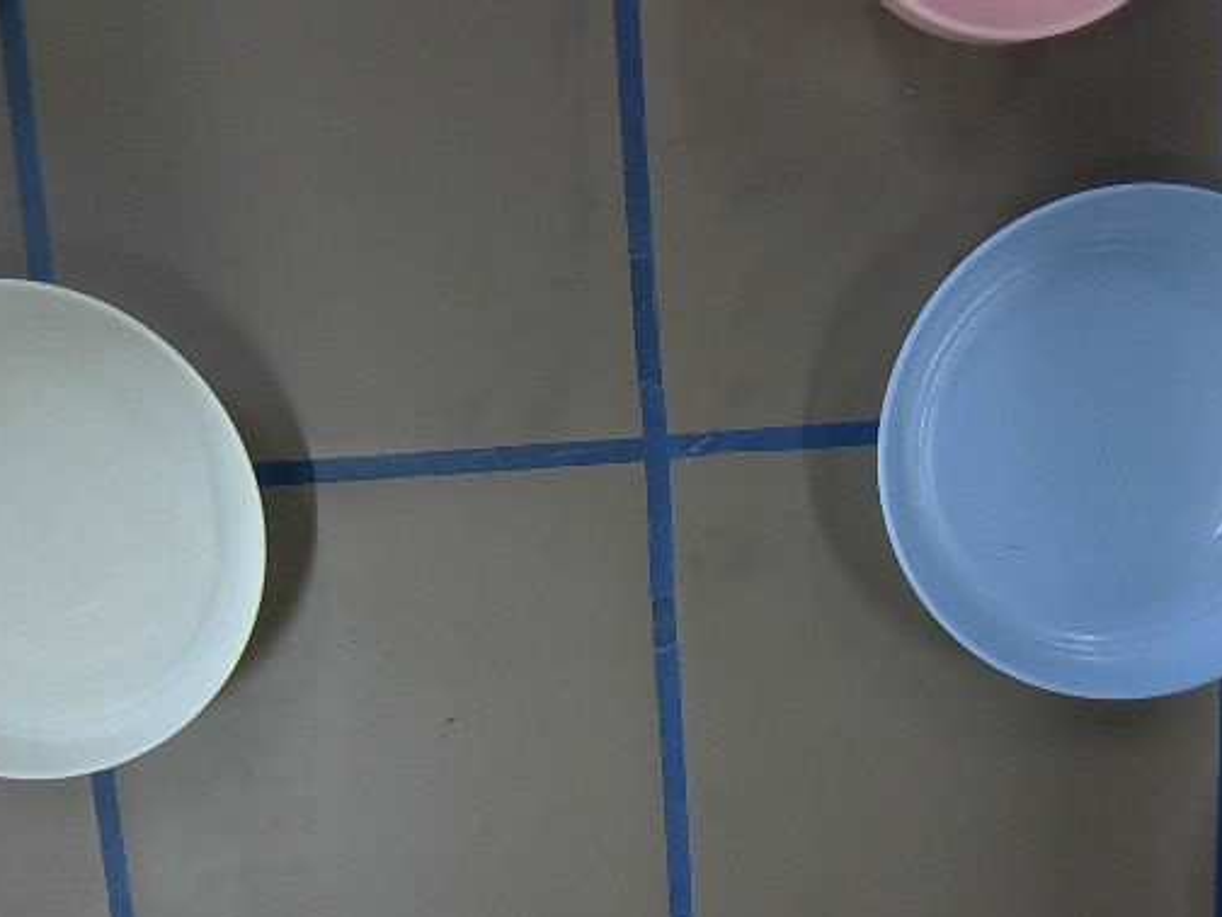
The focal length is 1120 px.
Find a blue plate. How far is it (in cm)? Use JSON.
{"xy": [1131, 437], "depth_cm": 46.1}
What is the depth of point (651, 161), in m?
0.45
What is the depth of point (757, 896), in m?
0.49
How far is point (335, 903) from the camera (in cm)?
49.7
